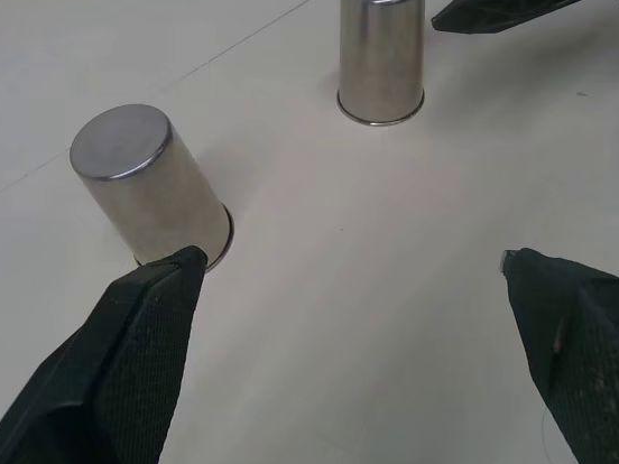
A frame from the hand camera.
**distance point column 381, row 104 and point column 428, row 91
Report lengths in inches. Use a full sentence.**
The actual distance between point column 381, row 104 and point column 428, row 91 is close to 1.6 in.

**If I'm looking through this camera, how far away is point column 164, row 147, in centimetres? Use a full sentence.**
Measured from the camera, point column 164, row 147 is 18.7 cm away.

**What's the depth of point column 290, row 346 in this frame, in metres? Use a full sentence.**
The distance between the lens and point column 290, row 346 is 0.206 m.

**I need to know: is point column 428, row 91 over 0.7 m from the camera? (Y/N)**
N

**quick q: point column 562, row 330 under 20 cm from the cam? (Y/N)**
Y

